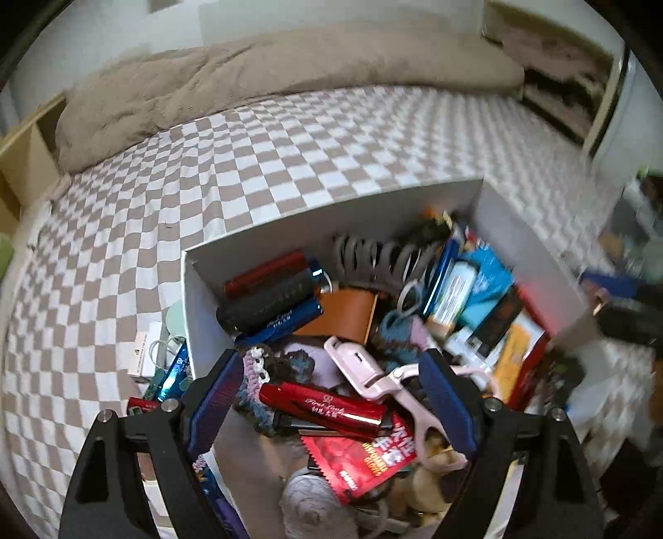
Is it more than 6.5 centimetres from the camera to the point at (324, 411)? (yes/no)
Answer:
Yes.
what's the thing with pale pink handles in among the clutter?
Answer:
a pair of scissors
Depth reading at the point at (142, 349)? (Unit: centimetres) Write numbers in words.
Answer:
Twenty-two centimetres.
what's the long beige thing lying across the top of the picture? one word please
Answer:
pillow
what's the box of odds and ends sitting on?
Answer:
a bed with a checkered cover
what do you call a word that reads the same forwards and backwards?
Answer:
a palindrome
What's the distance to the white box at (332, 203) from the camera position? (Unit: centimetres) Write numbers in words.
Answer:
Nineteen centimetres.
